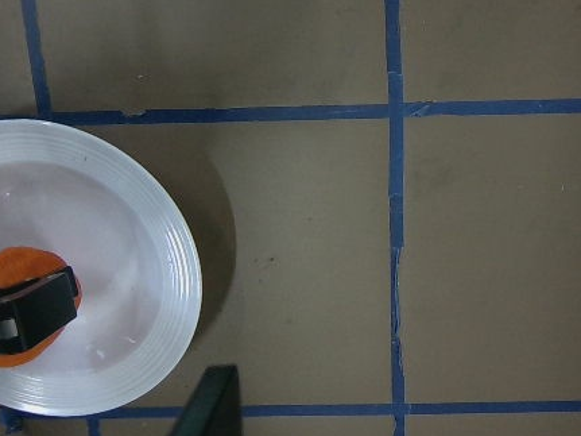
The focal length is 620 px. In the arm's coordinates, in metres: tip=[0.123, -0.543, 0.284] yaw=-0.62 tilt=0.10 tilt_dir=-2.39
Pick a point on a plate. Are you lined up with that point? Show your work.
Plate: at (37, 184)
Where the gripper would land: (406, 156)
Gap right in the image ~ -0.256 m
Gap up in the image ~ -0.015 m
Image right, in the arm's axes = (cos(yaw), sin(yaw)) = (cos(-0.62), sin(-0.62)) = (0.814, -0.581)
Image up, in the arm's axes = (-sin(yaw), cos(yaw)) = (0.581, 0.814)
Move = gap right * image right + gap up * image up = -0.256 * (0.814, -0.581) + (-0.015) * (0.581, 0.814) = (-0.217, 0.137) m
New position = tip + move = (0.123, -0.543) + (-0.217, 0.137) = (-0.094, -0.406) m
Length of the move = sqrt((-0.217)**2 + 0.137**2) = 0.257 m
Lined up (within 0.02 m)? 0.257 >= 0.02, so no
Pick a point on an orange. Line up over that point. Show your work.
Orange: at (14, 265)
Where the gripper would land: (406, 156)
Gap right in the image ~ -0.252 m
Gap up in the image ~ -0.057 m
Image right, in the arm's axes = (cos(yaw), sin(yaw)) = (cos(-0.62), sin(-0.62)) = (0.814, -0.581)
Image up, in the arm's axes = (-sin(yaw), cos(yaw)) = (0.581, 0.814)
Move = gap right * image right + gap up * image up = -0.252 * (0.814, -0.581) + (-0.057) * (0.581, 0.814) = (-0.238, 0.100) m
New position = tip + move = (0.123, -0.543) + (-0.238, 0.100) = (-0.115, -0.443) m
Length of the move = sqrt((-0.238)**2 + 0.100**2) = 0.258 m
Lined up before the move (within 0.02 m)? 0.258 >= 0.02, so no
